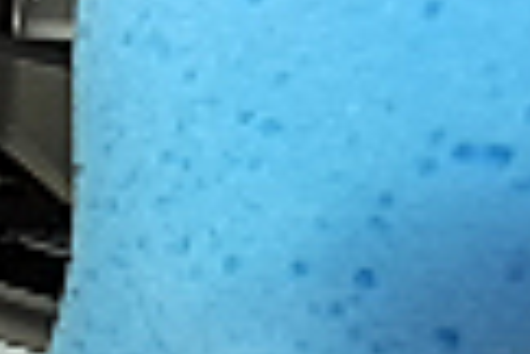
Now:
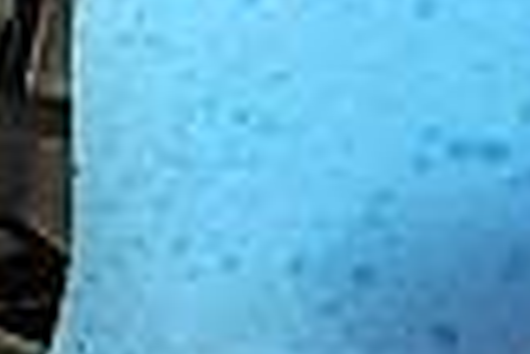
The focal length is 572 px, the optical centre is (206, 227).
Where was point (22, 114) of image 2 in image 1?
[3, 56]
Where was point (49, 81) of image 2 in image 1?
[37, 24]
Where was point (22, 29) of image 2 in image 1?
out of view
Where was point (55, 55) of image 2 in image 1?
out of view
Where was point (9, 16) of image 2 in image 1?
out of view
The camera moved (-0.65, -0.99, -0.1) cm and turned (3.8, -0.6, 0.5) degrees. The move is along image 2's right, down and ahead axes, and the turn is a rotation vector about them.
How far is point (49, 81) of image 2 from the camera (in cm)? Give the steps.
Match in image 1: (37, 24)
Lens distortion: small
Without the rotation = (37, 24) rotated by (-3.8, 0.6, -0.5) degrees = (45, 68)
Disparity in y = 68 - 81 = -13 px
Pixels from centre = 68 - 227 = -159 px
Depth = (focal length * move down - pixels from centre * move ahead) / disparity = (572 * (-0.99) - (-159) * (-0.1)) / (-13) = (-566.28 - 15.9) / (-13) = -582.18 / (-13) = 44.8 cm
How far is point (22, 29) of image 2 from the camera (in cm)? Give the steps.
Match in image 1: out of view, so can't triangulate
Estimated depth ≈ 43.9 cm
